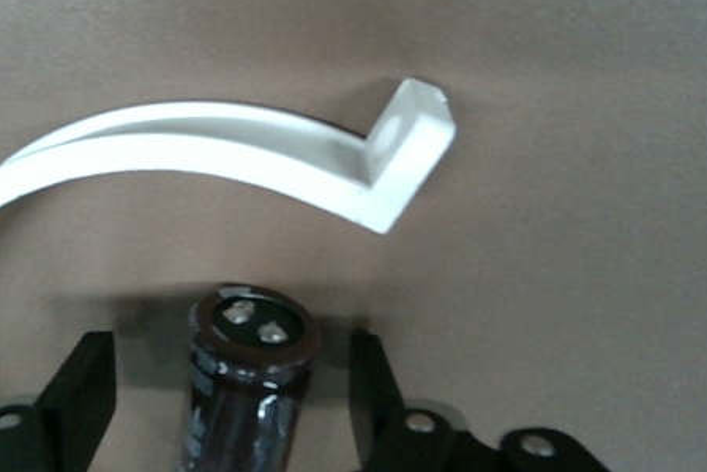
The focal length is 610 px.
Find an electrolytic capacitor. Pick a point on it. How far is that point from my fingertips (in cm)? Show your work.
Where the fingertips would meet: at (230, 383), depth ≈ 16.4 cm
Electrolytic capacitor: at (242, 406), depth ≈ 12.8 cm
Ahead = object depth - fingertip depth = 12.8 - 16.4 = -3.6 cm
Right of the fingertips ≈ 0.5 cm
Down from the fingertips ≈ -0.9 cm
Straight-line distance = sqrt(ahead^2 + right^2 + down^2) = sqrt((-3.6)^2 + 0.5^2 + (-0.9)^2) = 3.7 cm
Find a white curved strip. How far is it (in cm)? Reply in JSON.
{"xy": [152, 153], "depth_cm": 11.7}
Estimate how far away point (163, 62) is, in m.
0.136
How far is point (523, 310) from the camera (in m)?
0.148
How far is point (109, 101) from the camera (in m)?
0.140
